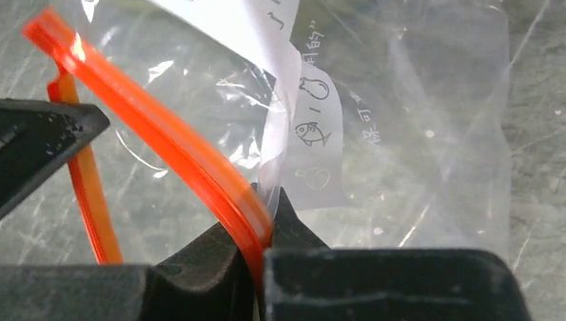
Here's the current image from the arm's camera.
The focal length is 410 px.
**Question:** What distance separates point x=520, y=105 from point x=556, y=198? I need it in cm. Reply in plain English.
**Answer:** Roughly 7.8 centimeters.

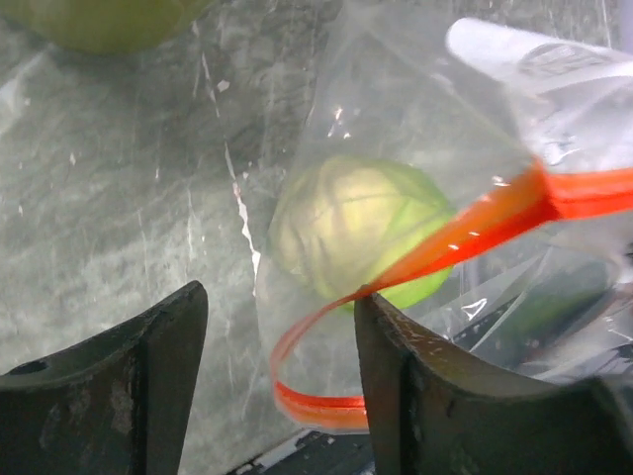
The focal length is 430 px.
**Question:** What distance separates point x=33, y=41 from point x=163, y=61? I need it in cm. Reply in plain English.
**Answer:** Roughly 6.9 centimeters.

